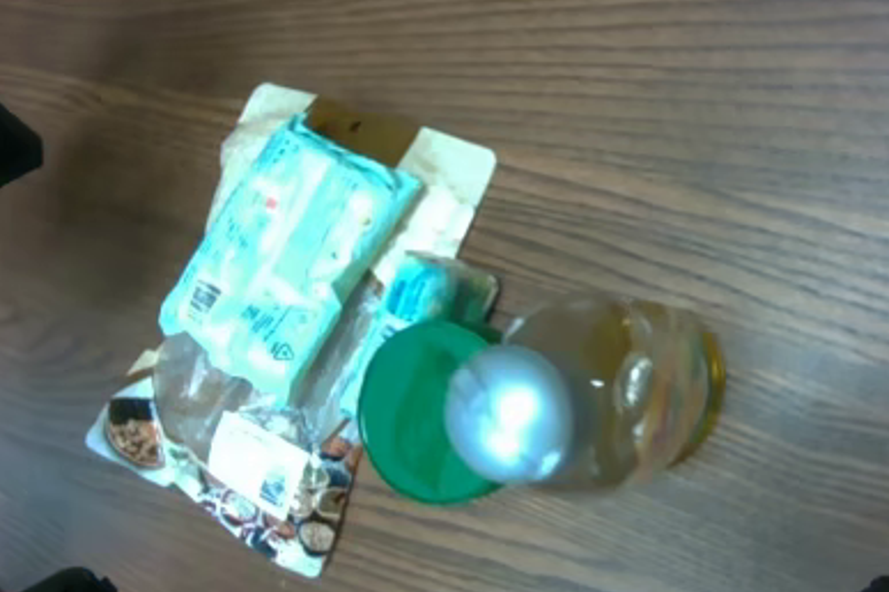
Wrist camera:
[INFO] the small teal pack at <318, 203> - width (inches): 2.9
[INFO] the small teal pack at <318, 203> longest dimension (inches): 4.7
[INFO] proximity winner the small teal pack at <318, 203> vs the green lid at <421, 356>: green lid
